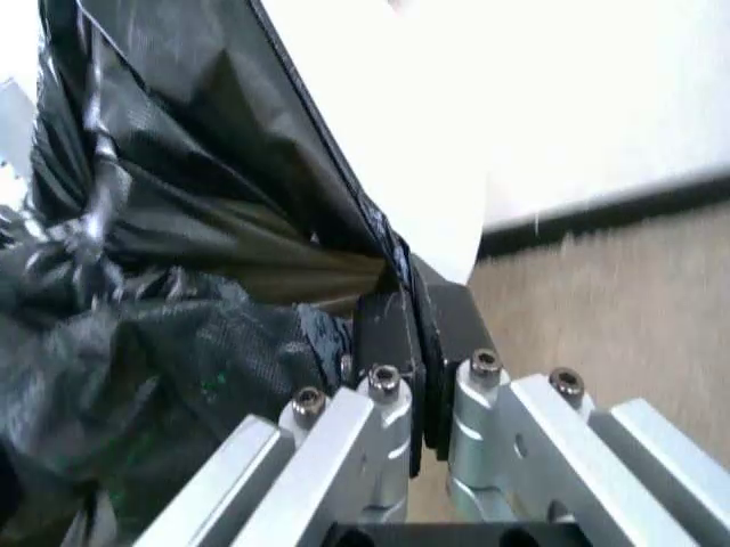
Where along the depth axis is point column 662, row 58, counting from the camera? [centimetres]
46.1cm
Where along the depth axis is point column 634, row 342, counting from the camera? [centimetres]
49.7cm
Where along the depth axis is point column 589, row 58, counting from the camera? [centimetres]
47.3cm
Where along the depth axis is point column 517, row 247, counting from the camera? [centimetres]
64.8cm
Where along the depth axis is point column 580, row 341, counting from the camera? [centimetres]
52.8cm
